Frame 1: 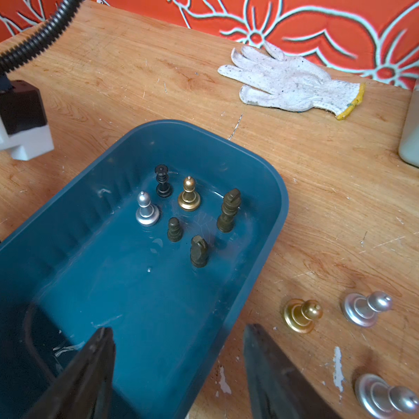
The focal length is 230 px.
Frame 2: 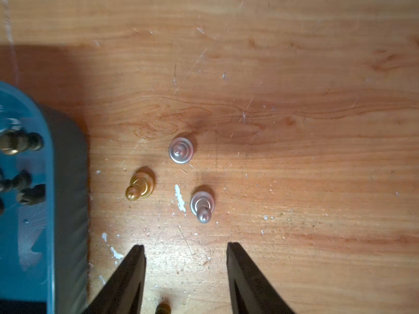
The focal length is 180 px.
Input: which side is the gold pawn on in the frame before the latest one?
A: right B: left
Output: A: right
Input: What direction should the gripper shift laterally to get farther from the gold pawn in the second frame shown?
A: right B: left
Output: A: right
